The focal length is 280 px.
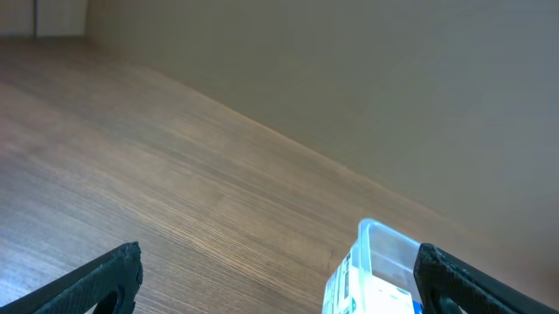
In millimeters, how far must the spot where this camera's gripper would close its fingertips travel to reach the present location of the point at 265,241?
263

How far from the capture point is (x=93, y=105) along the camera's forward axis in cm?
42.7

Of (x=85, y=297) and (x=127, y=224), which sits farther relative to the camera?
(x=127, y=224)

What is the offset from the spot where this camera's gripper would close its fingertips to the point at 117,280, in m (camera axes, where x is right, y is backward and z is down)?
(-0.047, 0.014, 0.002)

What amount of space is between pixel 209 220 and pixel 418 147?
467 millimetres

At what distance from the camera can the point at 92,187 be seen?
0.30 m

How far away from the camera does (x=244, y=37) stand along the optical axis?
57.4 cm

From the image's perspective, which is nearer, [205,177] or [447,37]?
[205,177]

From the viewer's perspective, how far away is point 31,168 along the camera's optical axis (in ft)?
0.95

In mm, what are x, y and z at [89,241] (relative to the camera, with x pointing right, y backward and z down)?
(-173, -253, 75)

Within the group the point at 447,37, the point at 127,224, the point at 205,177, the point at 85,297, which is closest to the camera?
the point at 85,297

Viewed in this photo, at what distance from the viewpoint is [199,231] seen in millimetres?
317

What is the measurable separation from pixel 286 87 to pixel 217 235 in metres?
0.38

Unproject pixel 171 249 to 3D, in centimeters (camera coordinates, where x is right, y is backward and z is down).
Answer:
(-11.0, -28.3, 9.2)

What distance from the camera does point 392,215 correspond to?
0.55 m

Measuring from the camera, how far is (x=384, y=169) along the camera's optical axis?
63.3 cm

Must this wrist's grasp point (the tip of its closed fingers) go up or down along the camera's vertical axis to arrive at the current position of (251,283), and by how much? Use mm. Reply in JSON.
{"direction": "down", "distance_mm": 95}

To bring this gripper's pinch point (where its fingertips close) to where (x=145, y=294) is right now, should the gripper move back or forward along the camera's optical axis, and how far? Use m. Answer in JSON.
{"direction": "forward", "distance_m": 0.142}

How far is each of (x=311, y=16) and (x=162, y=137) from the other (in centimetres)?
35.0

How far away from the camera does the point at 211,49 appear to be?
598 millimetres

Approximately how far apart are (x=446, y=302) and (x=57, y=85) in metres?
0.55

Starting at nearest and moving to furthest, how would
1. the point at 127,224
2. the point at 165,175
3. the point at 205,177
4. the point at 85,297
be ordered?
the point at 85,297
the point at 127,224
the point at 165,175
the point at 205,177

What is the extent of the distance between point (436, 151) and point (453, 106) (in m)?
0.10

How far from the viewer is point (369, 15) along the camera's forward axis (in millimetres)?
513

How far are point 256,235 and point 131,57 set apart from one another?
21.07 inches

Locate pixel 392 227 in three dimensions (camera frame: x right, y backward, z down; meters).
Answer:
(0.202, -0.511, 0.125)

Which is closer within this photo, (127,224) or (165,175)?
(127,224)
